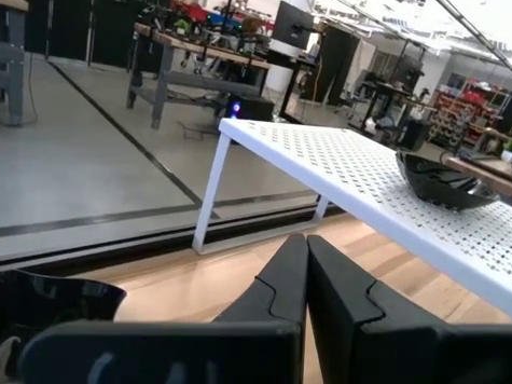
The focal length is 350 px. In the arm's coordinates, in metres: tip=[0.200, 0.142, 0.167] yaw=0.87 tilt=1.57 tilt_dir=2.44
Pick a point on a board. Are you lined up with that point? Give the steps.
Board: pixel (417, 201)
Where the gripper would land if lowered straight down: (277, 334)
Error right in the picture: about 0.115 m
Error up in the picture: about 0.173 m
Picture right, in the arm's axes = (cos(yaw), sin(yaw)) = (cos(0.87), sin(0.87)) = (0.645, 0.764)
Picture up, in the arm's axes = (-sin(yaw), cos(yaw)) = (-0.764, 0.645)
Move = error right * picture right + error up * picture up = 0.115 * (0.645, 0.764) + 0.173 * (-0.764, 0.645) = (-0.058, 0.199) m
Goal = tip + move = (0.200, 0.142) + (-0.058, 0.199) = (0.142, 0.341) m
Distance to move = sqrt((-0.058)^2 + 0.199^2) = 0.207 m
Lined up (within 0.02 m)? 0.207 >= 0.02, so no
